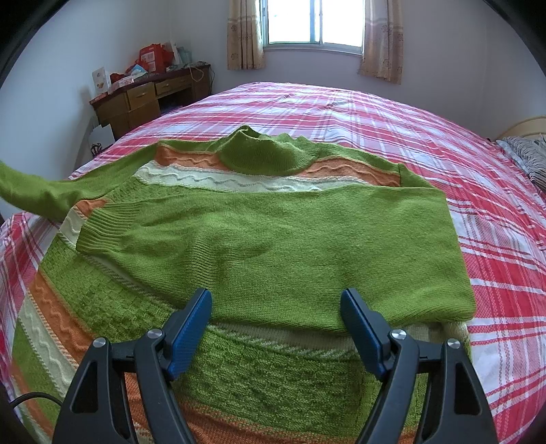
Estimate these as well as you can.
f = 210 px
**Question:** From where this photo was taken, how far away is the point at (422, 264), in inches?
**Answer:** ~4.8 in.

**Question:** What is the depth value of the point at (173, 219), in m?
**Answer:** ~0.167 m.

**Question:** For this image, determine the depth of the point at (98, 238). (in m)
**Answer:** ~0.146 m.

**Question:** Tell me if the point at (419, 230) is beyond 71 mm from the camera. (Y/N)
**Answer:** Y.

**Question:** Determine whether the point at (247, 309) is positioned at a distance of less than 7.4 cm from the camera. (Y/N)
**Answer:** N.

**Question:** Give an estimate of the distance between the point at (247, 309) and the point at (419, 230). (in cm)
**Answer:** ~14.7 cm.

